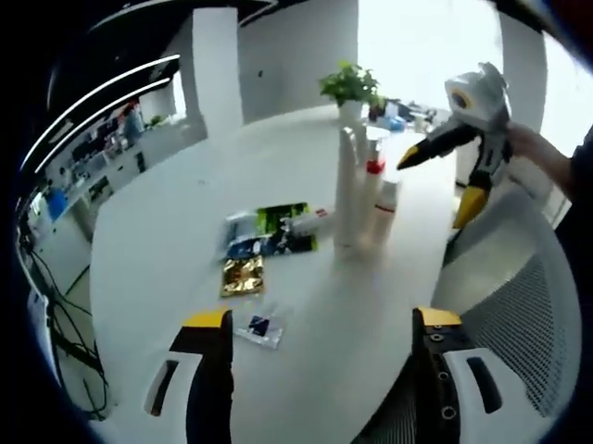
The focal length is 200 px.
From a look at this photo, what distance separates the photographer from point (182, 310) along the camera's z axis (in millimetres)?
211

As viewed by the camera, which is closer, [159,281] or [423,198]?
[159,281]

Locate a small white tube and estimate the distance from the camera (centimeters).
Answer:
[313,220], 29.8 centimeters

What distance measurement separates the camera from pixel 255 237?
31.0cm

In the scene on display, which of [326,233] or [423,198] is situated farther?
[423,198]

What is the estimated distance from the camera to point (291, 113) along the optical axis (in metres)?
1.229

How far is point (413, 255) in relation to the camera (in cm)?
27.3

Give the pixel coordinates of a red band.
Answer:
(375, 166)

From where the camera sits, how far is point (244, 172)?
0.502m

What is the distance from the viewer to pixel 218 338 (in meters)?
0.075

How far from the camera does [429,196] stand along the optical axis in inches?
15.42

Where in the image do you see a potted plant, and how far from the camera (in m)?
[350,88], 0.834 m

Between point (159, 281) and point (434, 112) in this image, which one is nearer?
point (159, 281)

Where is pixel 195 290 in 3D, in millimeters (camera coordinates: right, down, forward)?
(-174, 92, 236)

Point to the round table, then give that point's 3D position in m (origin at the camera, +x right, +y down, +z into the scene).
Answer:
(166, 231), at (-0.319, 0.009, 0.333)

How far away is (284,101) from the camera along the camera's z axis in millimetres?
2444

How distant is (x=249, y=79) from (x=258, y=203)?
3121 mm

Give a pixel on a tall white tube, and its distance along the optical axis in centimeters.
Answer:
(346, 190), 19.2 centimeters

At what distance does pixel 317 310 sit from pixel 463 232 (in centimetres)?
26.9

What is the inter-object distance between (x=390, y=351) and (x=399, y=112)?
1.254 meters

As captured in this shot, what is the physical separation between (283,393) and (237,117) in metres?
3.127

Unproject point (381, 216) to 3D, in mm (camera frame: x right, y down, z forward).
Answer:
(82, -13, 236)
